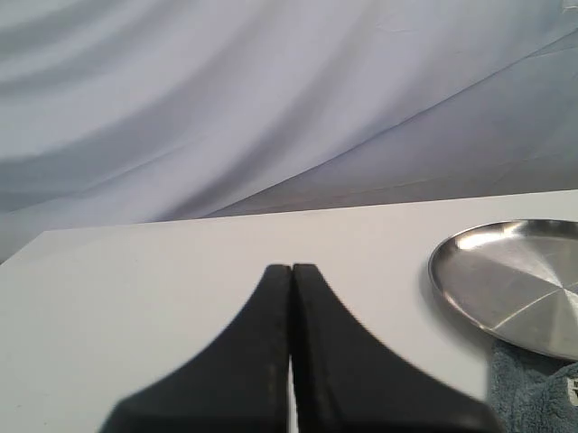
### Where does the plate @ (x=515, y=285) sit, left or right, with respect to the gripper? Reply in plain English.
For the plate @ (x=515, y=285), it's right.

### Where along the depth axis is the plate @ (x=515, y=285), counting from the camera? Use centimetres. No need to be exact. Reply in plain English.
It's 46 cm away.

